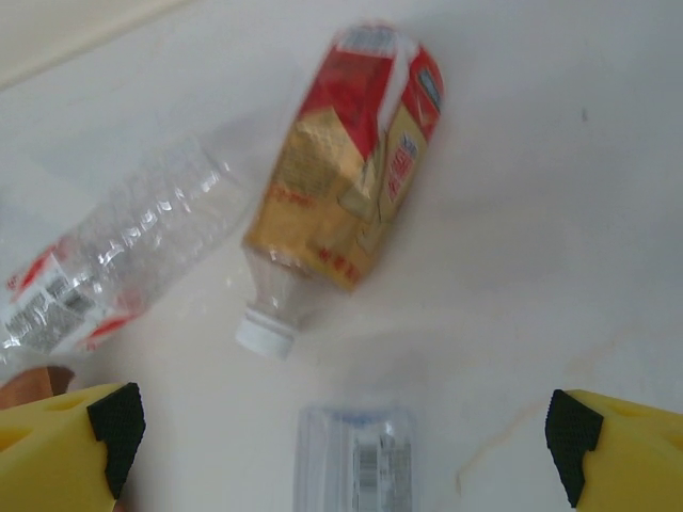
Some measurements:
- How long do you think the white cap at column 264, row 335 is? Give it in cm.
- 2.8 cm
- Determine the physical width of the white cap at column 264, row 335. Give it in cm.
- 1.8 cm
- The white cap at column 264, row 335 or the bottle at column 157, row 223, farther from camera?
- the bottle
